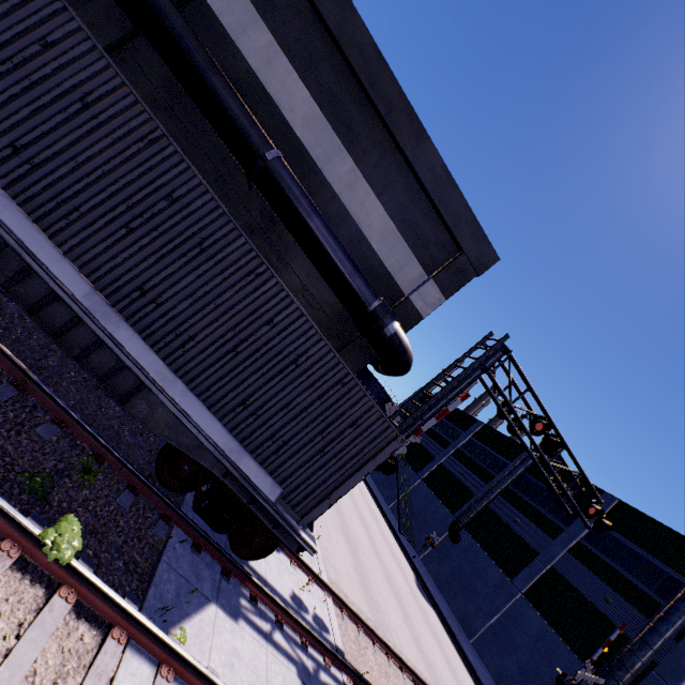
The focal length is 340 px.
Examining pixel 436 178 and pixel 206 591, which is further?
pixel 436 178

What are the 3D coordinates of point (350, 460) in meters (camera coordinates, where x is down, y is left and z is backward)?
(2.32, -0.16, -6.71)

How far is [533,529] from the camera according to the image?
27656 millimetres

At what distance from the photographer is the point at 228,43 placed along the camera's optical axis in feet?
31.1

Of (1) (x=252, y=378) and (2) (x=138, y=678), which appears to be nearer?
(2) (x=138, y=678)

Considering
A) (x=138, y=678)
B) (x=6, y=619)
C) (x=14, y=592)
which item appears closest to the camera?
(x=6, y=619)

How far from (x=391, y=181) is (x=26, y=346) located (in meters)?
10.1

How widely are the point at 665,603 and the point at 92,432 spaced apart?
30.0 m

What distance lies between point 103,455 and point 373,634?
9433 millimetres

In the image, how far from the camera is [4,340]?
5.55m

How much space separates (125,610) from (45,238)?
515 centimetres

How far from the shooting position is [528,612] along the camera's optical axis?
23.4 meters

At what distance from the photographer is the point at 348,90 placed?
33.9 feet

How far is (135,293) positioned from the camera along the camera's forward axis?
5.49 meters

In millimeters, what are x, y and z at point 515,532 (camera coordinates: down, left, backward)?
(15722, -14305, -28344)

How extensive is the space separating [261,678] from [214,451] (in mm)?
3510

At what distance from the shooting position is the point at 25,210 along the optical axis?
5.05 meters

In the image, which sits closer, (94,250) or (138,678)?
(138,678)

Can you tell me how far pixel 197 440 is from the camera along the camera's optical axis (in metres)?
5.93

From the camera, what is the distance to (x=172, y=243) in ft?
18.1

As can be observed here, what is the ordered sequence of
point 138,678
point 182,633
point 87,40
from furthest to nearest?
1. point 87,40
2. point 182,633
3. point 138,678

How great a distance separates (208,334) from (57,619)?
3815mm

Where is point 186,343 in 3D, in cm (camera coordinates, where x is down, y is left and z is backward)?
(1, 262, -576)
